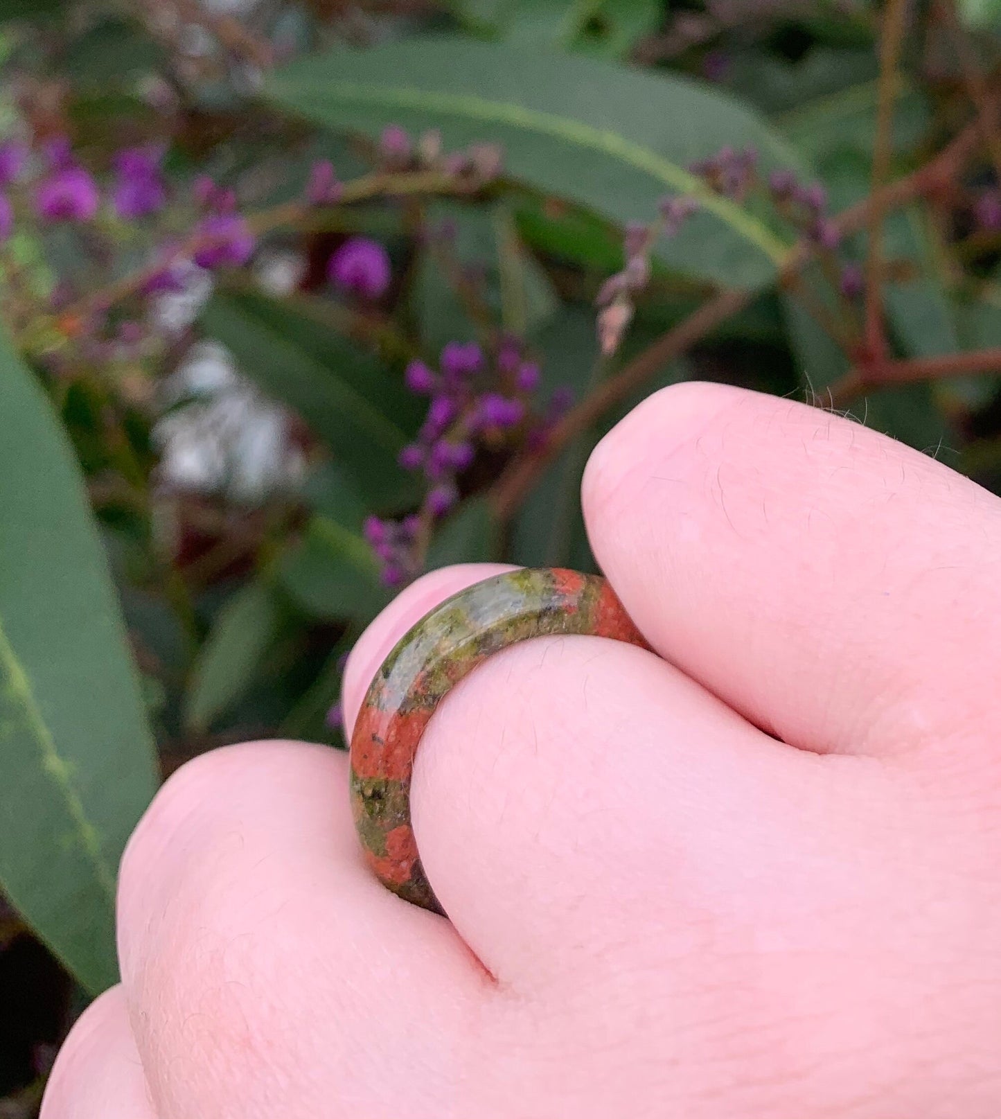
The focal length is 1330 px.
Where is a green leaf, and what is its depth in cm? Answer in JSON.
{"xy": [560, 132], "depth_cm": 13.8}
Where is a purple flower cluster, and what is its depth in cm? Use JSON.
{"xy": [456, 434], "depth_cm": 13.9}
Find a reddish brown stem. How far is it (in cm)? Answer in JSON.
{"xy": [719, 314], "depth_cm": 15.1}
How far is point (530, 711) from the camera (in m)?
0.086
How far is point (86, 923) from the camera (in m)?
0.101
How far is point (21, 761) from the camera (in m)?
0.103
